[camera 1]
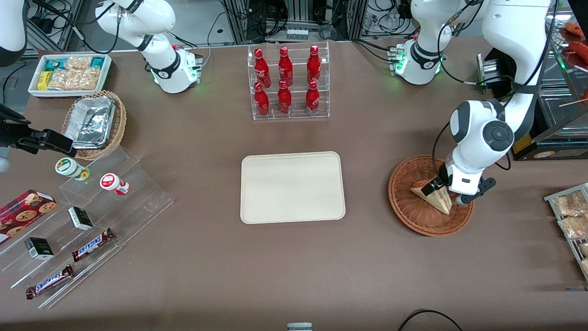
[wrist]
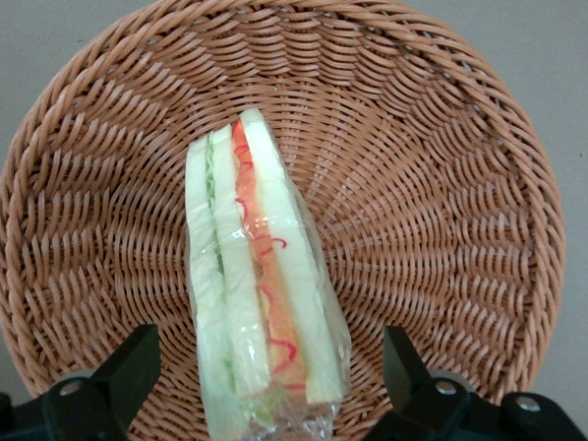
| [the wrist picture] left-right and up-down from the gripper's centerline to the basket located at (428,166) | right: 8.9 cm, then up: 6.7 cm |
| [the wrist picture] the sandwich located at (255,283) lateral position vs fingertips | left: 0.5 cm |
